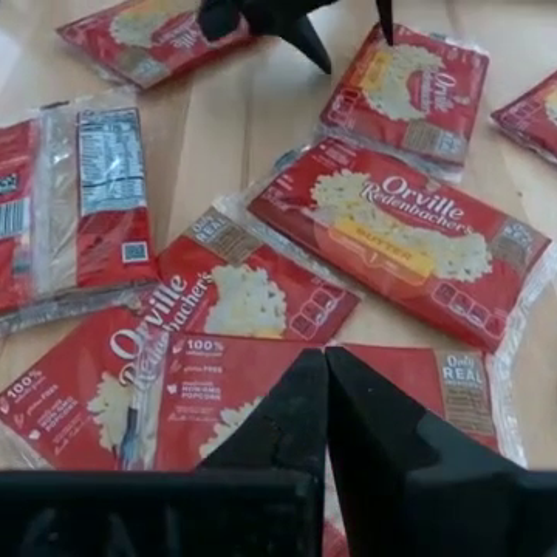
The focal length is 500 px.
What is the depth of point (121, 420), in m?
0.219
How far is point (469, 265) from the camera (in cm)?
28.4
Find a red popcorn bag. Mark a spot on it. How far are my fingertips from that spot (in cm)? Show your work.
Where the fingertips would meet: at (319, 365), depth ≈ 10.9 cm
Red popcorn bag: at (401, 107), depth ≈ 36.5 cm
Forward = object depth - fingertip depth = 36.5 - 10.9 = 25.6 cm
Right of the fingertips ≈ 8.5 cm
Down from the fingertips ≈ -14.5 cm
Distance = √(forward² + right² + down²) = √(25.6² + 8.5² + (-14.5)²) = 30.6 cm
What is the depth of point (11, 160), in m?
0.309
